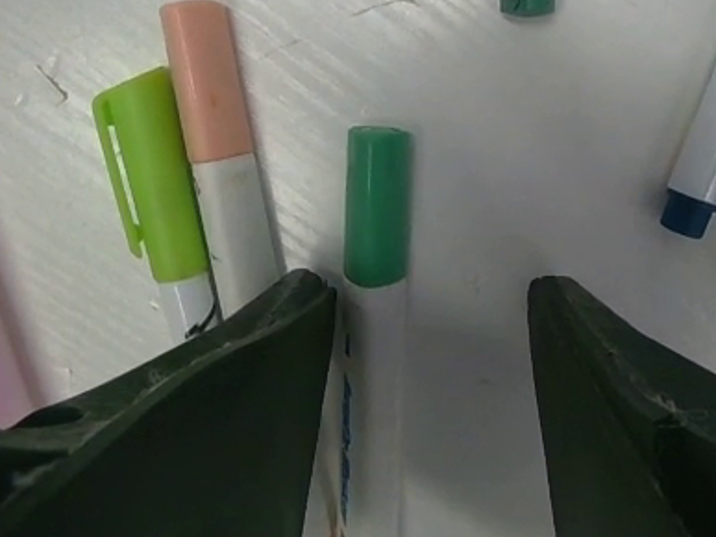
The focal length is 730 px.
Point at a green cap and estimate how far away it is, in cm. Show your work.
Pixel: (376, 208)
Edges: (376, 288), (381, 127)
Span in pixels = √((381 − 376)² + (288 − 127)²) = 161 px
Real span ≈ 3.1 cm
Depth = focal length × real span / span in pixels = 730 × 3.1 / 161 = 14.1 cm
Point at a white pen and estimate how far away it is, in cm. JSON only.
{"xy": [363, 465], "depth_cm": 15.3}
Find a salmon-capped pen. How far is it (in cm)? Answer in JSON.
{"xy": [208, 76], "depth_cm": 13.7}
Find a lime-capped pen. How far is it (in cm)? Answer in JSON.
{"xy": [152, 197], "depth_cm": 14.0}
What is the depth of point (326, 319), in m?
0.142
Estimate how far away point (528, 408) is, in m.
0.155
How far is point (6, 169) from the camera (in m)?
0.150
